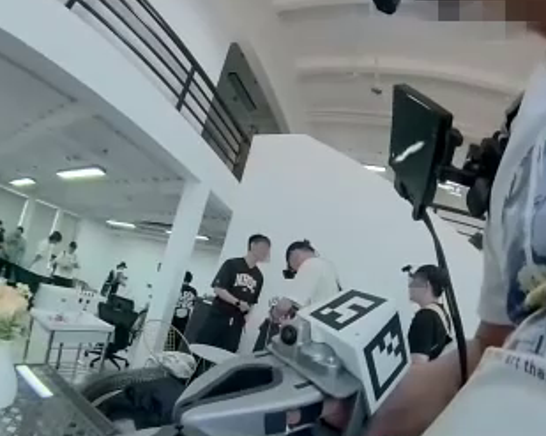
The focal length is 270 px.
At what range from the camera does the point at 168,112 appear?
2564mm

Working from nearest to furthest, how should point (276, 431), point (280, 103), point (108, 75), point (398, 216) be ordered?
point (276, 431)
point (108, 75)
point (398, 216)
point (280, 103)

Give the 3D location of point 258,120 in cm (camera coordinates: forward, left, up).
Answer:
(683.9, 26.3, 237.2)

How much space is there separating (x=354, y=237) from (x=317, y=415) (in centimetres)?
368.1

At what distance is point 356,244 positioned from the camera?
12.047 ft

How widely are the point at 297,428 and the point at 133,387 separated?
1.110 m

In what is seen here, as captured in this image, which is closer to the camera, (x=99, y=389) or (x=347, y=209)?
(x=99, y=389)

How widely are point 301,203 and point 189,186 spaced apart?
1.522 m

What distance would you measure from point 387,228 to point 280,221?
1432 millimetres

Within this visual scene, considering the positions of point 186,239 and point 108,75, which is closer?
point 108,75

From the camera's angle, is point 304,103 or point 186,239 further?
point 304,103

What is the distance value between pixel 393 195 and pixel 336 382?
161.86 inches

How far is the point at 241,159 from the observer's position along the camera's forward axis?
14.588 ft

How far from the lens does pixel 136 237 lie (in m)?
5.371

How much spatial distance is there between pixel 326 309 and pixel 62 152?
4574 millimetres

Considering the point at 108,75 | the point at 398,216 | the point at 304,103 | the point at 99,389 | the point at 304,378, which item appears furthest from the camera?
the point at 304,103

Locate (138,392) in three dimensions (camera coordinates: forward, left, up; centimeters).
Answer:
(88.6, 54.6, -75.3)

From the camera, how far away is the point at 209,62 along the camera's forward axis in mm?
3596

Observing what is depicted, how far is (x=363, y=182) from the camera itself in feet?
13.122

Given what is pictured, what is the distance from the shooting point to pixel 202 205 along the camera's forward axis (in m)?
3.333

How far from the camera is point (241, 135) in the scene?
4.431m

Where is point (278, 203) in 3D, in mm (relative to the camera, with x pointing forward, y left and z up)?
(3926, -75, 196)

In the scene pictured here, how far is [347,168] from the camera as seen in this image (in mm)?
4091
